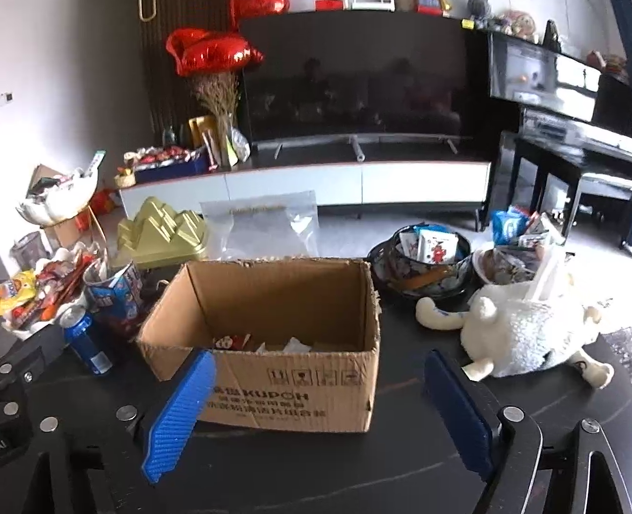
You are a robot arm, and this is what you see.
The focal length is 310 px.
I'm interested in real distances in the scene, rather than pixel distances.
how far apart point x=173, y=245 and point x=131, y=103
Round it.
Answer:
336 cm.
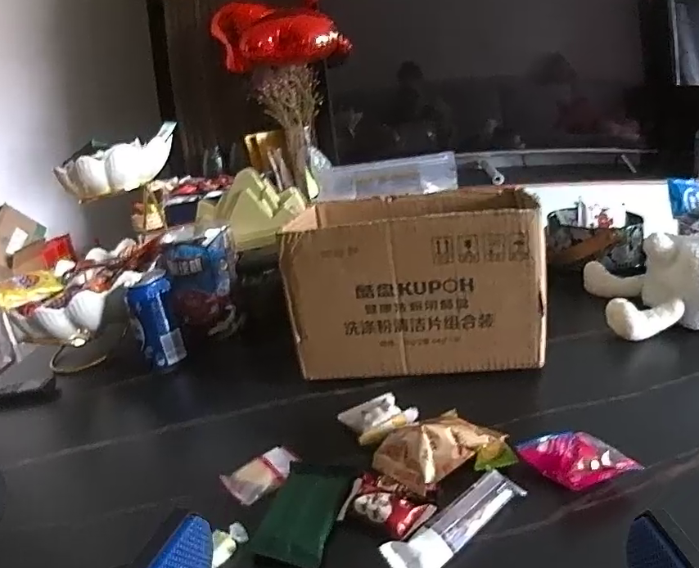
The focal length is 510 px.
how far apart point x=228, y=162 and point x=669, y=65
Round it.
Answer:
172 cm.
